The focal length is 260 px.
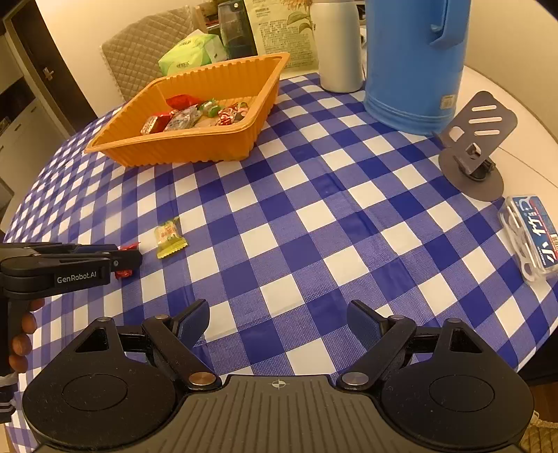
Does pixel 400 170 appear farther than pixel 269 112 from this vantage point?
No

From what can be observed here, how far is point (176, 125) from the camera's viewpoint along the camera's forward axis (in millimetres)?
327

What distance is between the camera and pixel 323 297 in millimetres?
191

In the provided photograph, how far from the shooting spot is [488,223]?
0.192m

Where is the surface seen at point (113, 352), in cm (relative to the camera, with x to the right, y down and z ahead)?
(-4.8, 3.3, 6.0)

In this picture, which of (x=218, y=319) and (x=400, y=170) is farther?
(x=400, y=170)

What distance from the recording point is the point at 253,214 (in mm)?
245

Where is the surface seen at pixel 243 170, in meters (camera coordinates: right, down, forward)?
(-0.039, -0.078, 0.280)

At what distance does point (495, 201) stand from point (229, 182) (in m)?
0.291

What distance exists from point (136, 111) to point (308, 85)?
29.0 cm

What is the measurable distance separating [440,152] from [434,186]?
6.1cm

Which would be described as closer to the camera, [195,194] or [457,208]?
[457,208]

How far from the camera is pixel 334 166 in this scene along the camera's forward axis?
0.849ft

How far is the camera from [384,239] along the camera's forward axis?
20.6 cm

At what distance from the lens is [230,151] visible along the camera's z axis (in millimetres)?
270

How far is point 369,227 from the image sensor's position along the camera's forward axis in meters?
0.215

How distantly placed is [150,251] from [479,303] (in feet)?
1.008

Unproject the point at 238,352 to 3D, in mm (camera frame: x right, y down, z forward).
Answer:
(-30, 82, 180)

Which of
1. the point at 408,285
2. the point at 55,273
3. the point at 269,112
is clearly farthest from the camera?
the point at 269,112

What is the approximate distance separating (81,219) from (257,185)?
0.272 metres

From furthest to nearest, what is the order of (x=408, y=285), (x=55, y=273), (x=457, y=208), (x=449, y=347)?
(x=457, y=208), (x=408, y=285), (x=55, y=273), (x=449, y=347)

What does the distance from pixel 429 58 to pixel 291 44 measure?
0.867 feet

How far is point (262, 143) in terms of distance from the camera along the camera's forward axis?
29.9cm
